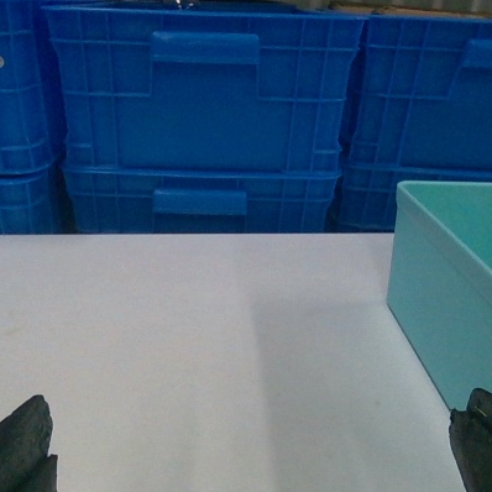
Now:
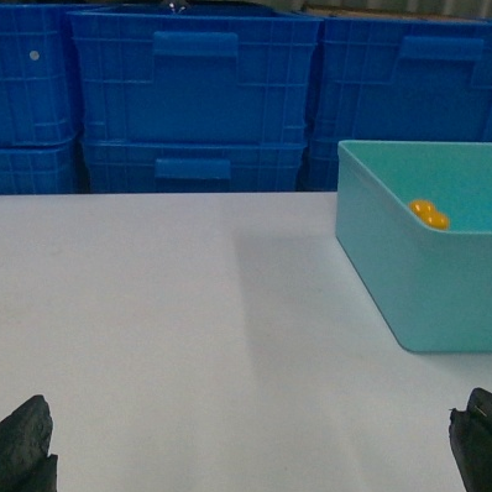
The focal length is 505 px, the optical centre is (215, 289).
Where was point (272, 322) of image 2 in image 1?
[313, 464]
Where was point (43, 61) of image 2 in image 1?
[10, 68]
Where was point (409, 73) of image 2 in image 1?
[473, 86]
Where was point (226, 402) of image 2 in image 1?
out of view
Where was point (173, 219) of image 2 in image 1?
[174, 274]
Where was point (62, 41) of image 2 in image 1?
[36, 43]
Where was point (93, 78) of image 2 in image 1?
[76, 90]
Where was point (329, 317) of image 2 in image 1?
[396, 454]
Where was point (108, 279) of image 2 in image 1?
[80, 377]
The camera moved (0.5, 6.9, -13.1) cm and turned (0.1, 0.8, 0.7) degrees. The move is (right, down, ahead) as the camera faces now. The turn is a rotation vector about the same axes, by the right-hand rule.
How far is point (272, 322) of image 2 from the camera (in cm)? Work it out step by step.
Same point in image 1: (313, 464)
Lens distortion: small
Without the rotation = (313, 464) rotated by (-0.1, -0.8, -0.7) degrees = (308, 463)
Shift in y = 463 − 322 = 141 px
Pixels from centre = 463 − 289 = 174 px
Depth = (focal length × move down − pixels from centre × move ahead) / shift = (505 × 6.9 − 174 × (-13.1)) / 141 = (3484.5 − (-2279.4)) / 141 = 5763.9 / 141 = 40.9 cm
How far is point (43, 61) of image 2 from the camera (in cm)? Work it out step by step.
Same point in image 1: (10, 68)
Lens distortion: small
Without the rotation = (10, 68) rotated by (-0.1, -0.8, -0.7) degrees = (-1, 70)
Shift in x = -1 − 43 = -44 px
Pixels from centre = -1 − 215 = -216 px
Depth = (focal length × move right − pixels from centre × move ahead) / shift = (505 × 0.5 − (-216) × (-13.1)) / (-44) = (252.5 − 2829.6) / (-44) = -2577.1 / (-44) = 58.6 cm
